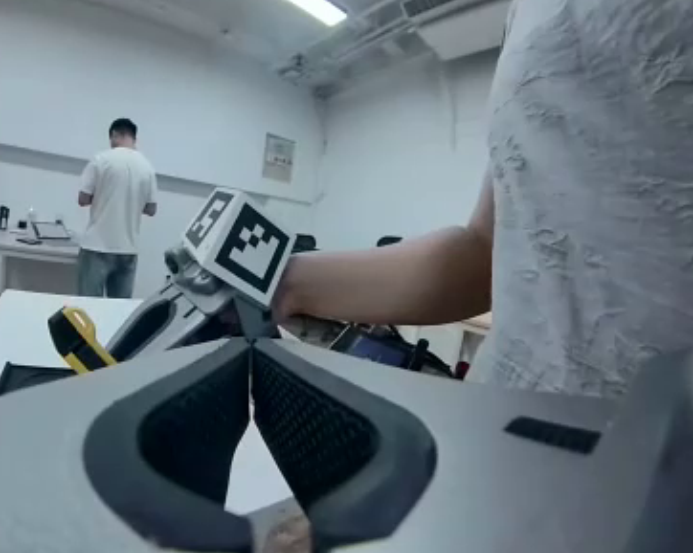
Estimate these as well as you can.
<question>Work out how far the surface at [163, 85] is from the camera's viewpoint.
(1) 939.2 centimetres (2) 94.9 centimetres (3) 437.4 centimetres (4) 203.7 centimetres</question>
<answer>(4)</answer>
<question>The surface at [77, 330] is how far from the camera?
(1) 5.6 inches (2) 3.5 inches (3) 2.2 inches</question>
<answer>(1)</answer>
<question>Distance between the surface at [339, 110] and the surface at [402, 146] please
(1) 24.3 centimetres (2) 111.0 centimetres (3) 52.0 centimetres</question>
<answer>(2)</answer>
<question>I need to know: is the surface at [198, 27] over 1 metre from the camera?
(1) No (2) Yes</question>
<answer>(2)</answer>
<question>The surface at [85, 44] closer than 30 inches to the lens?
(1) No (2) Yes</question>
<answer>(1)</answer>
